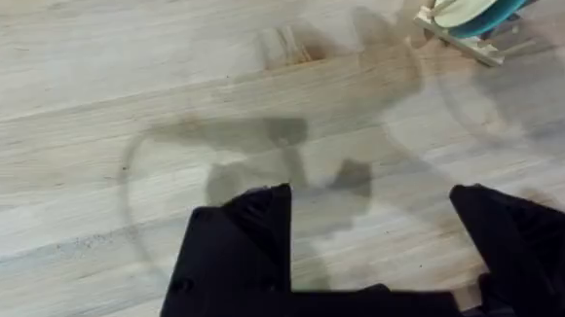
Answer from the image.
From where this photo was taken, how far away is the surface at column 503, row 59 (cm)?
44
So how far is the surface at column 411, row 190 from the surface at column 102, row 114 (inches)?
15
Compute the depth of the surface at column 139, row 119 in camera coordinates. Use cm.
40
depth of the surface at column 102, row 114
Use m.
0.39
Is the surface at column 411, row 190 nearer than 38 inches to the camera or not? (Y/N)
Y
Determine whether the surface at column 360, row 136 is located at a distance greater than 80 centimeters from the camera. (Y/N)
N
